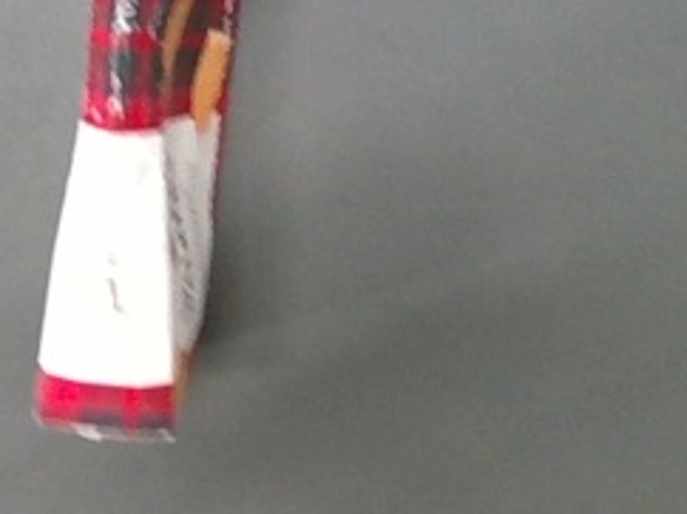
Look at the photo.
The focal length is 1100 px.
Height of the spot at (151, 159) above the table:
10.6 centimetres.
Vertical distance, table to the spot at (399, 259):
0.0 centimetres.
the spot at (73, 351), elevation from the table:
10.6 centimetres.
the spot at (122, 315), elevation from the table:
10.6 centimetres.
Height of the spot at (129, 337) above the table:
10.5 centimetres.
